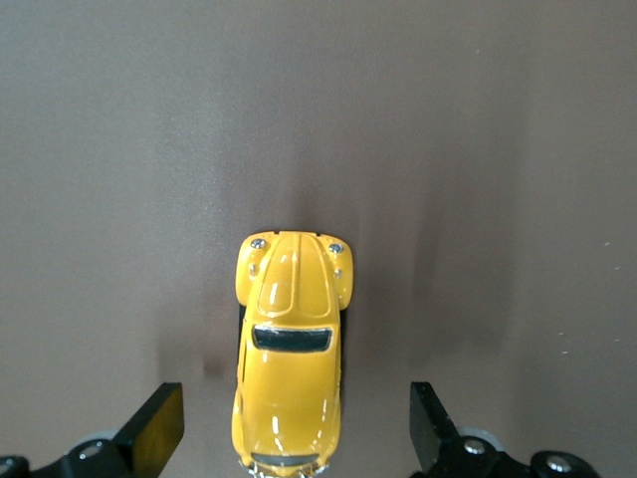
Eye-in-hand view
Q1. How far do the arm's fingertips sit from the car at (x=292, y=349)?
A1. 1.1 inches

